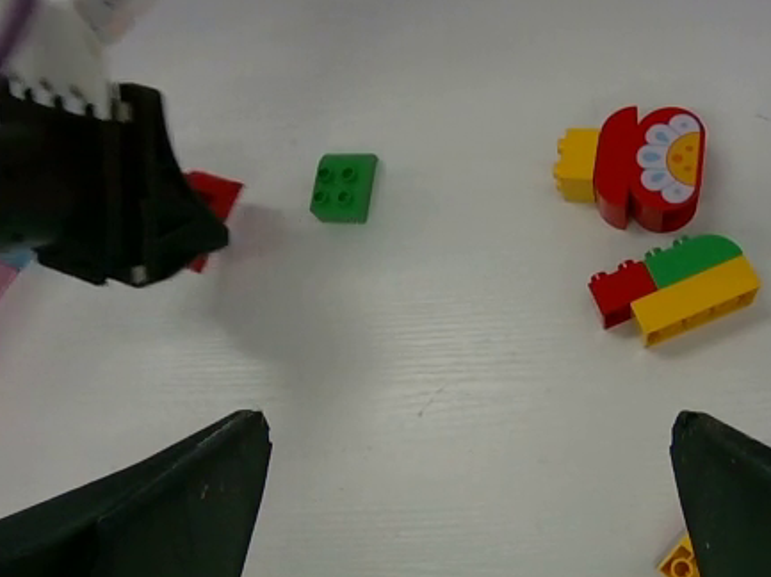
**If the arm is centered on the green brick at 342,187 and needs to be centered on the red lego at 620,287, does it move right or left in the camera view?**
Right

**Which way, left or right, is the correct direction to pan the camera to centre the red lego at 620,287?**
Right

**Which side should I shove the yellow brick at 718,291 from, left or right, so it slides out of the frame across the closer side edge?**
Left

**Trimming the picture strip by strip from its bottom, does the green brick at 342,187 survive longer than the yellow brick at 718,291?**
Yes

**If you packed items into a bag while scanning the picture left to right, would the yellow brick at 718,291 go in after the green brick at 342,187?**
Yes

